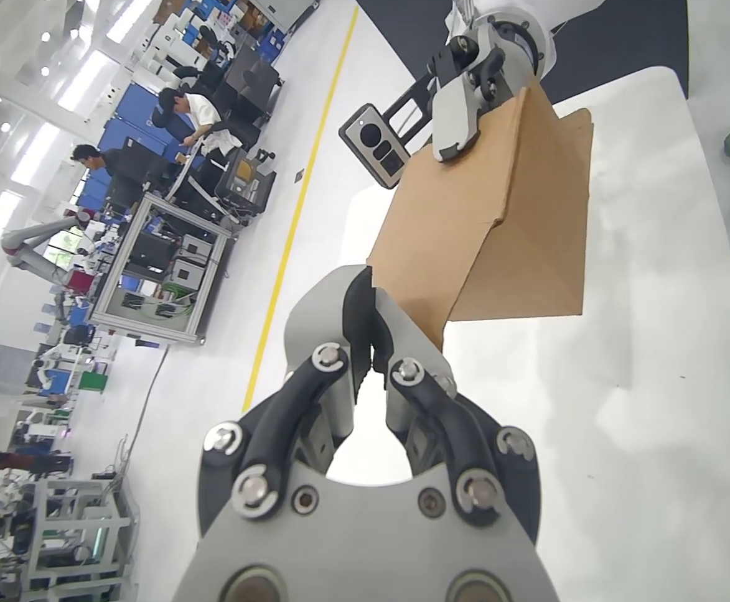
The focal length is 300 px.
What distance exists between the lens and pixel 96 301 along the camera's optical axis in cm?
235.0

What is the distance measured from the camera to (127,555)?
268.6 cm

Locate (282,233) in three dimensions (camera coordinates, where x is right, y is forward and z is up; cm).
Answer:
(-68.9, 246.5, 56.3)

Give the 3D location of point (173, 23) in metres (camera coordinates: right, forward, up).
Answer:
(-2.380, 3.319, 3.436)

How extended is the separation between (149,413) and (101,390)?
9.620 feet

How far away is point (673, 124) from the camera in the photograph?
0.311 m

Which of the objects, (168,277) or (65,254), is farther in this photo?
(65,254)

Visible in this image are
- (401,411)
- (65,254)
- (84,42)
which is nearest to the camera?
(401,411)

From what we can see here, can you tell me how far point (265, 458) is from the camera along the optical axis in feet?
0.212

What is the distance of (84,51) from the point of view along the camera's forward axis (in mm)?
4594

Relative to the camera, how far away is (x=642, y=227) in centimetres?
31.1

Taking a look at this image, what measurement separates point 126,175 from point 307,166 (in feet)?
5.375

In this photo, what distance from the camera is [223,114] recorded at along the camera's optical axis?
3.291 m

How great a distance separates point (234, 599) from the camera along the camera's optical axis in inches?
1.81

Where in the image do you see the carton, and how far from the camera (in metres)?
[453, 222], 0.130 metres

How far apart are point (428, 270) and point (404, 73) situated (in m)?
2.438

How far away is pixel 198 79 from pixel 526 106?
4516 millimetres

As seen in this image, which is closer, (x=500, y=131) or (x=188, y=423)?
(x=500, y=131)
